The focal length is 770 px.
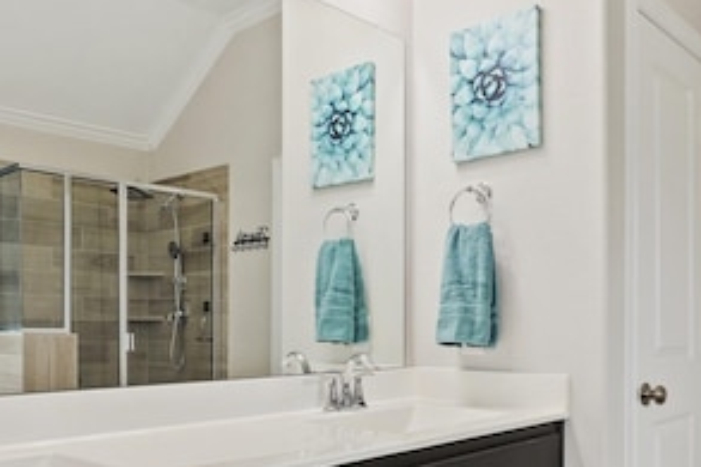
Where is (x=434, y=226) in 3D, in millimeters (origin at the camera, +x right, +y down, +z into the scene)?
(264, -16, 2403)

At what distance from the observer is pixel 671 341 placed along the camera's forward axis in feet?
7.59

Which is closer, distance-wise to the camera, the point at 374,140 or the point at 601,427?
the point at 601,427

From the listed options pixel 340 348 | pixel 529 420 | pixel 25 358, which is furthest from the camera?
pixel 340 348

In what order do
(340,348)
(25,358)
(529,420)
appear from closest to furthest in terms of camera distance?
(25,358)
(529,420)
(340,348)

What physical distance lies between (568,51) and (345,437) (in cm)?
123

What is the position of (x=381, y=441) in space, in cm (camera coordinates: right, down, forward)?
(6, 42, 152)

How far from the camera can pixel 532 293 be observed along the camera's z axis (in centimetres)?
215

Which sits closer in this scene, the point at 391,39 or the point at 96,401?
the point at 96,401

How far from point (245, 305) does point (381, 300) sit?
51 cm

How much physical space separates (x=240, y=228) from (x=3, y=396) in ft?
2.37

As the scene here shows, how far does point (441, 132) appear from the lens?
242 cm

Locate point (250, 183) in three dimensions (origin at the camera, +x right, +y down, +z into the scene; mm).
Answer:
(-259, -124, 2038)

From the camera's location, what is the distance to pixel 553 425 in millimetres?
1996

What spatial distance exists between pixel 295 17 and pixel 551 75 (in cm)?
73

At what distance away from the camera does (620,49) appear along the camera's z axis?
7.05ft

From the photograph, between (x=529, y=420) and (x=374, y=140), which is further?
(x=374, y=140)

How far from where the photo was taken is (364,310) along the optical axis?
2295 millimetres

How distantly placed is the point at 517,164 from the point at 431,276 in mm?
440

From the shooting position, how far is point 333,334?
2.21m

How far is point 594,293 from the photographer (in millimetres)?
2005

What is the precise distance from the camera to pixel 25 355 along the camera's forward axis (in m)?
1.55

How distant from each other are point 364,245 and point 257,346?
497 mm
